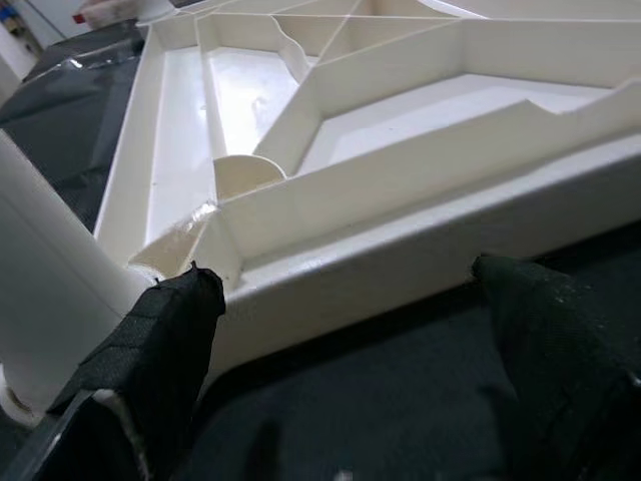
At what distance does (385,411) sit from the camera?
126 millimetres

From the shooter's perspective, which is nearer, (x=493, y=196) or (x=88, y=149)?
(x=493, y=196)

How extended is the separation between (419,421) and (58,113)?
0.488m

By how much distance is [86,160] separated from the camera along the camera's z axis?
0.318 metres

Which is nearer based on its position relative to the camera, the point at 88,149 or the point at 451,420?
the point at 451,420

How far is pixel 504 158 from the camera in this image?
15.0 cm

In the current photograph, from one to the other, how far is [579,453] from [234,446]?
0.099m

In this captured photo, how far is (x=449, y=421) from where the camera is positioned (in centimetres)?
12.0

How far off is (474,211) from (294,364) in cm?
8.0

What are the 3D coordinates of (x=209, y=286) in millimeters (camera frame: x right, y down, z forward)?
(-27, 11, 96)

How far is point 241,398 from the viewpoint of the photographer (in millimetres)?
141

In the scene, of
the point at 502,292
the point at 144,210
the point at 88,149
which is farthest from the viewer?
the point at 88,149

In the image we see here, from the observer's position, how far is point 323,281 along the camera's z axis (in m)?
0.133

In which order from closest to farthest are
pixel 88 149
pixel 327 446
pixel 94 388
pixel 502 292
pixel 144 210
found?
pixel 94 388, pixel 502 292, pixel 327 446, pixel 144 210, pixel 88 149

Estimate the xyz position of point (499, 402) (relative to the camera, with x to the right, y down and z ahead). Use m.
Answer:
(0.052, 0.048, 0.121)

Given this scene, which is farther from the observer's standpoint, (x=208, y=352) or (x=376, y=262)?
(x=376, y=262)

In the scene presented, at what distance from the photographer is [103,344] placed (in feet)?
0.229

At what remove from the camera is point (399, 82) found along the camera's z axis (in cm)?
24.5

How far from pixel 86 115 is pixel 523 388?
0.457m

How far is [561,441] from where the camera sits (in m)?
0.069

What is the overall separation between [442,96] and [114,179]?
0.181 metres

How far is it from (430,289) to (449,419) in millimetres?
44

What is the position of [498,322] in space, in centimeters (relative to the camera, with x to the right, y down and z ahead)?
(3.9, 1.8, 9.2)
